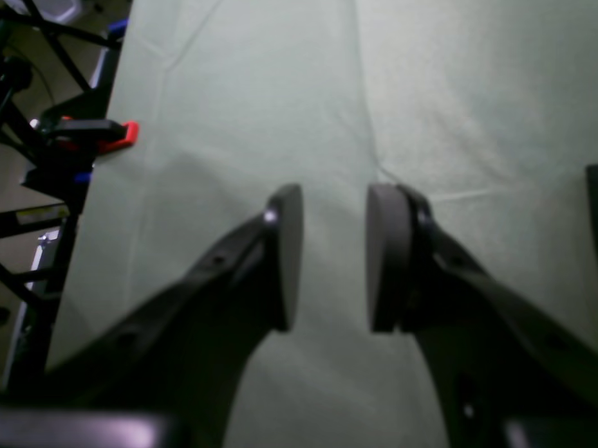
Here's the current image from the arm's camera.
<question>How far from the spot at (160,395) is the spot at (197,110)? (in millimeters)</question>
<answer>Somewhere around 371 millimeters.</answer>
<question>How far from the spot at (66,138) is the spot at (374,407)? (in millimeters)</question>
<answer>Somewhere around 433 millimeters.</answer>
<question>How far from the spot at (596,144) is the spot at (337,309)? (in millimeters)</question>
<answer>Somewhere around 191 millimeters.</answer>
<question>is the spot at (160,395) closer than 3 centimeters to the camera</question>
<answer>no</answer>
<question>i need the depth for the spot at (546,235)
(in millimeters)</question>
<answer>186 millimeters from the camera.</answer>
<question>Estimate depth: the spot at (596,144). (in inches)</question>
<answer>About 7.5 inches.</answer>
